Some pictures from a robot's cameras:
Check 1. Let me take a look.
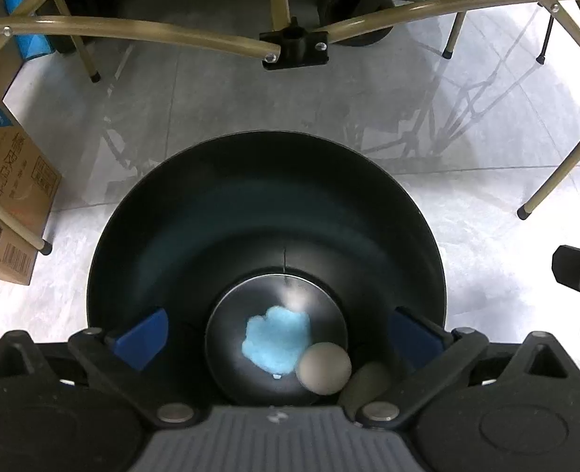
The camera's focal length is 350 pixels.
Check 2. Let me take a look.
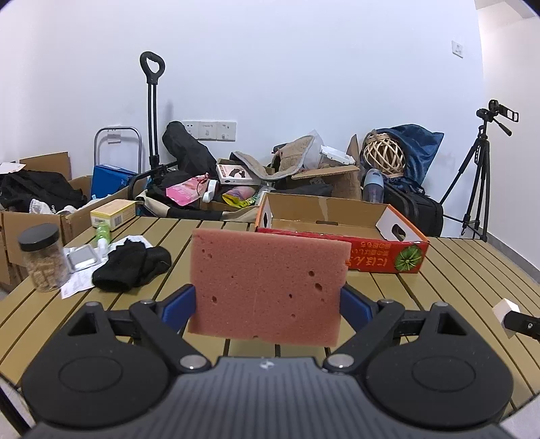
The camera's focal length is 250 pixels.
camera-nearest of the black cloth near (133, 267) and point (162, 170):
the black cloth near (133, 267)
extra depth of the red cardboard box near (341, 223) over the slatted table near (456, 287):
0.26 meters
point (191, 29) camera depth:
0.89 meters
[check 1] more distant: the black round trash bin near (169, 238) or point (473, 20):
point (473, 20)
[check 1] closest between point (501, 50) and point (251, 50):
point (251, 50)
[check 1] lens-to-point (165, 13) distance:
0.77 meters
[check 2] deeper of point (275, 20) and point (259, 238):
point (275, 20)
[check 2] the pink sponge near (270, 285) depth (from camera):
0.14 meters
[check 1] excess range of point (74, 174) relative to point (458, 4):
0.36 meters
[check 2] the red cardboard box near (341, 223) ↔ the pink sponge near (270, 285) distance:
0.54 meters
